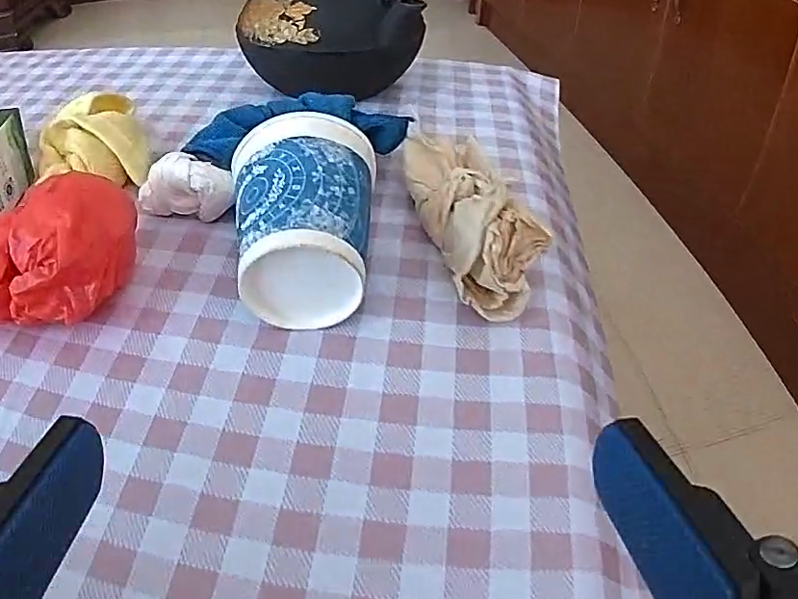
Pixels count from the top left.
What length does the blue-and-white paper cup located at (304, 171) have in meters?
Approx. 0.10 m.

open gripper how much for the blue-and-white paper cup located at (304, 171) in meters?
Approx. 0.06 m.

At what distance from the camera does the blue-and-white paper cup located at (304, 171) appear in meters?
Approx. 0.25 m.

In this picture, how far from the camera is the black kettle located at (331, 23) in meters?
Approx. 0.39 m.

